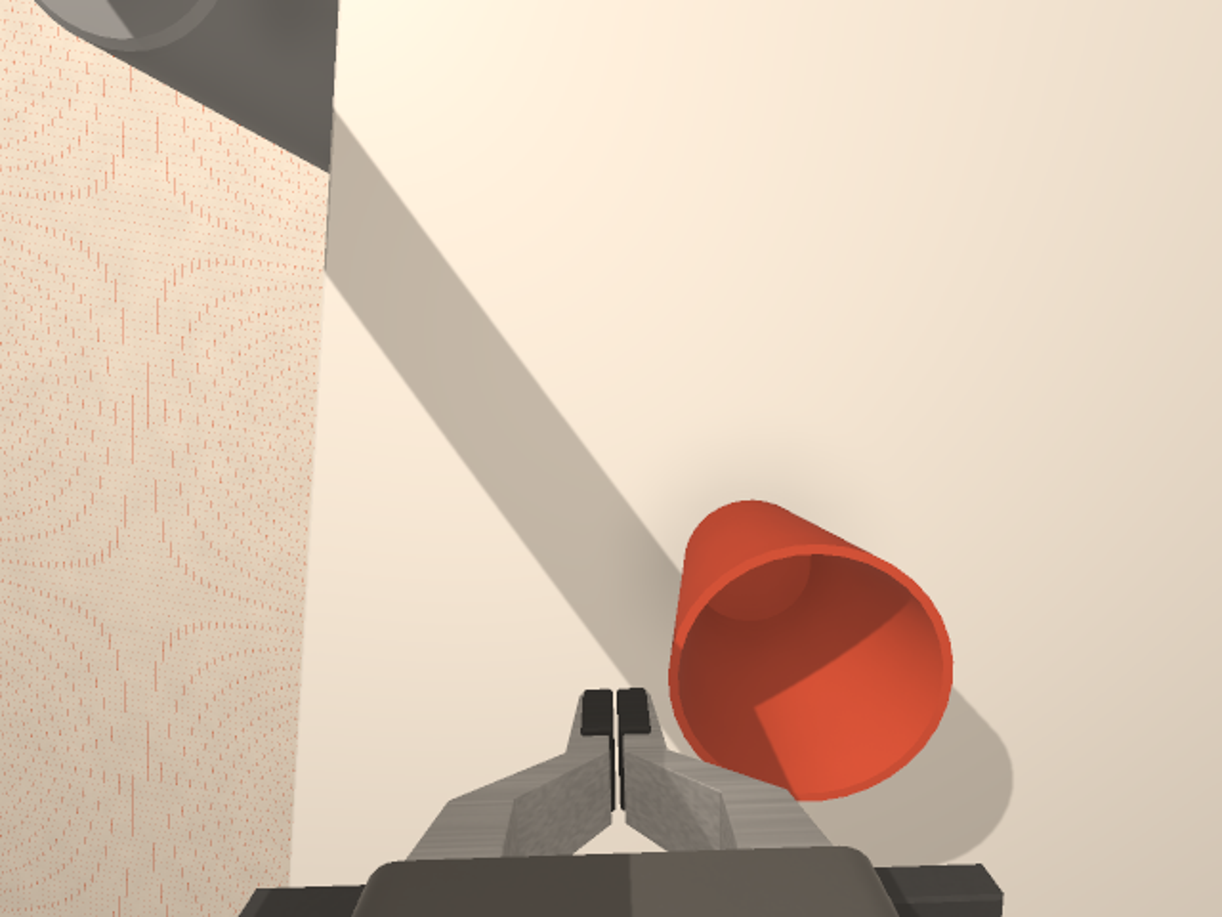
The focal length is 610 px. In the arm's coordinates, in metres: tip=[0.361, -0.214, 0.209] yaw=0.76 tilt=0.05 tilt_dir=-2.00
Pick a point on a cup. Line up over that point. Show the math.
Cup: pixel (802, 656)
Where the gripper would land: (624, 529)
Gap right in the picture ~ 0.071 m
Gap up in the picture ~ -0.044 m
Picture right, in the arm's axes = (cos(yaw), sin(yaw)) = (cos(0.76), sin(0.76)) = (0.725, 0.689)
Picture up, in the arm's axes = (-sin(yaw), cos(yaw)) = (-0.689, 0.725)
Move = gap right * picture right + gap up * picture up = 0.071 * (0.725, 0.689) + (-0.044) * (-0.689, 0.725) = (0.082, 0.017) m
Target = tip + move = (0.361, -0.214) + (0.082, 0.017) = (0.443, -0.197) m
Length of the move = sqrt(0.082**2 + 0.017**2) = 0.084 m
Lined up already (within 0.02 m)? 0.084 >= 0.02, so no
